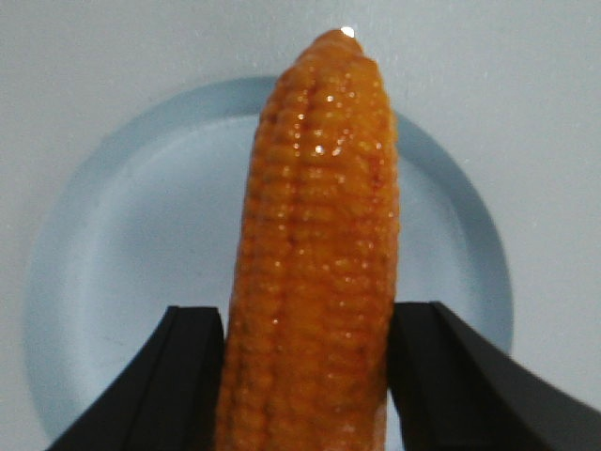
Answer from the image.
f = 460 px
1. closer to camera: the spot at (244, 286) or the spot at (487, 168)? Tell me briefly.
Pretty sure it's the spot at (244, 286).
2. Between the spot at (421, 111) and the spot at (108, 437), what's the distance? I need it in millimeters. Tell me briefly.
Looks like 174 mm.
3. Could you figure out which of the spot at (108, 437) and the spot at (52, 432) is farther away? Tell me briefly.
It would be the spot at (52, 432).
4. In this picture, how far from the camera is the spot at (188, 213)? I need it in millimeters. Tell me briefly.
Roughly 197 mm.
5. how far the spot at (487, 168) from the spot at (177, 137)
I need it in millimeters. Tell me briefly.
roughly 134 mm
6. How much distance separates the camera from the spot at (177, 137)? I need it in millimeters. Tell me briefly.
200 mm.
7. Could you tell me how far apart the spot at (52, 432) and the spot at (244, 286) really are? I need it in millimeters. Tell me briefly.
Looks like 136 mm.
